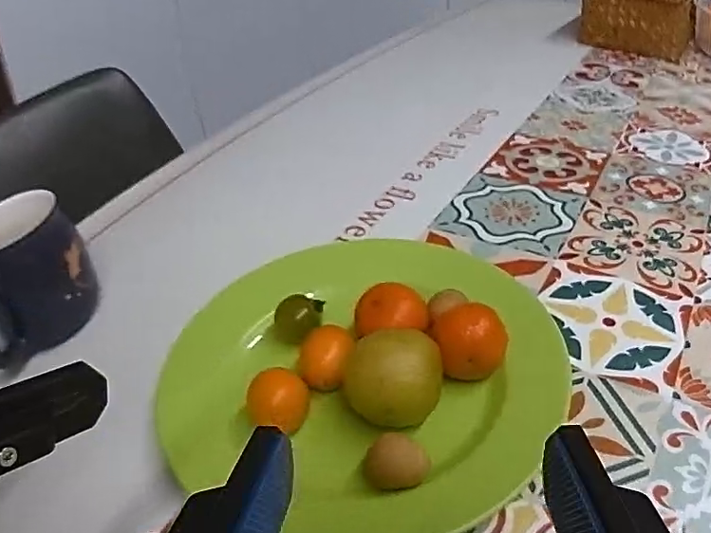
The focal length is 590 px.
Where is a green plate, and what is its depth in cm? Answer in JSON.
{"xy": [485, 434], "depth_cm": 27.4}
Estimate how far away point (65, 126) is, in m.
0.50
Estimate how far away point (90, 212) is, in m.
0.51
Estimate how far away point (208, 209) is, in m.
0.47
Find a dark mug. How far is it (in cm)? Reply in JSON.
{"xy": [27, 255], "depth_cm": 30.5}
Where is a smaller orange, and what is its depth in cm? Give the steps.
Position in the image: (274, 396)
Edge pixels: (247, 390), (307, 406)
Apparent size = sqrt((307 - 247)^2 + (406 - 390)^2) = 62 px
True size: about 3.1 cm
Distance from the camera = focal length * true size / apparent size = 590 * 3.1 / 62 = 29.5 cm
